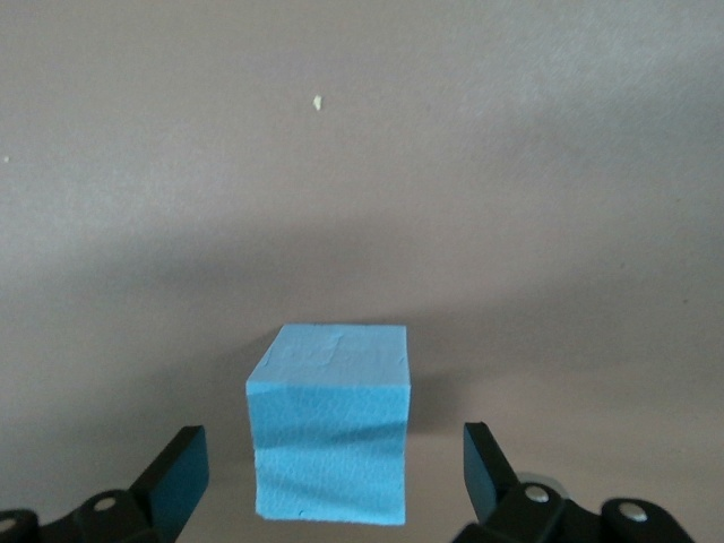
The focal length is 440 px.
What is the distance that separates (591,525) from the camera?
100 mm

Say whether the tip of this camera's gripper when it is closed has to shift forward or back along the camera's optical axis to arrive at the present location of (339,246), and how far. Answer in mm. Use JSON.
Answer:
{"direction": "forward", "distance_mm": 36}

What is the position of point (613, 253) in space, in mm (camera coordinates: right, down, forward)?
(111, -9, 193)

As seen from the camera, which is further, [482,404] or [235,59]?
[482,404]

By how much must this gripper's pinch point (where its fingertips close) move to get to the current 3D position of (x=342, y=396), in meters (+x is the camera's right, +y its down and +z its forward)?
(0.003, -0.018, -0.015)

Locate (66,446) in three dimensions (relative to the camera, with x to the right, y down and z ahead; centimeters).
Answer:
(-16.0, 9.3, 23.2)

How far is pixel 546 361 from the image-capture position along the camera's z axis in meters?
0.207

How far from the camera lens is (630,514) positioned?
3.69 inches

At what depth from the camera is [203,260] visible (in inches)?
8.07

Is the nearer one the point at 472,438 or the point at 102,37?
the point at 472,438

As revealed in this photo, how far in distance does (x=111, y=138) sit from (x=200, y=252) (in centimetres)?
6.3

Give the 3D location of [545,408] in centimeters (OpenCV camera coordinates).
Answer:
(8.8, 6.6, 21.3)

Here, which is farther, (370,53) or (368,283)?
(368,283)

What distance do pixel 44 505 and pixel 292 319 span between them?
7.13 inches

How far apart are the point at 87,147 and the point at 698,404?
0.308 meters

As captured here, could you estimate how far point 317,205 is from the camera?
0.196 meters

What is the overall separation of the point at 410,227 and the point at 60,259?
0.167m

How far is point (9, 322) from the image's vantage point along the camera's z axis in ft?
0.712

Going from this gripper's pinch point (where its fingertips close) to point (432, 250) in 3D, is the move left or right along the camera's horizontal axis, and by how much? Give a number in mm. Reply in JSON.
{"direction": "right", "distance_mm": 41}

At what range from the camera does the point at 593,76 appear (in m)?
0.177

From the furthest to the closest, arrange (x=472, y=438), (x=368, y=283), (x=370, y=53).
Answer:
(x=368, y=283)
(x=370, y=53)
(x=472, y=438)

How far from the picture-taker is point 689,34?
0.172 meters

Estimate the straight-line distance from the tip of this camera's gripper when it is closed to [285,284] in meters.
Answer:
0.073

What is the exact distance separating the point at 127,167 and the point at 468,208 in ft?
0.505

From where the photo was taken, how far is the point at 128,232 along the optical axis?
203mm

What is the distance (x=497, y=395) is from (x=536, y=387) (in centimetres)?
1.9

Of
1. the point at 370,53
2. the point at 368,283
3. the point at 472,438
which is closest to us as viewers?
the point at 472,438
